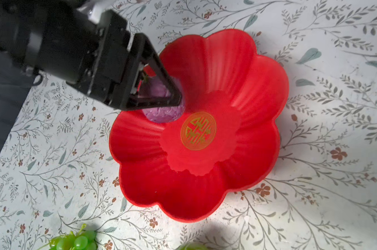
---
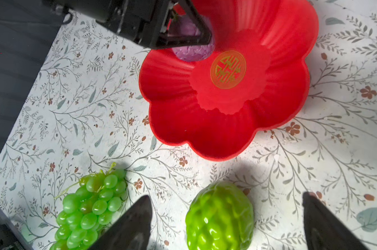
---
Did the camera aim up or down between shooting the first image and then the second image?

down

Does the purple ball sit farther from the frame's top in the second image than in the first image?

no

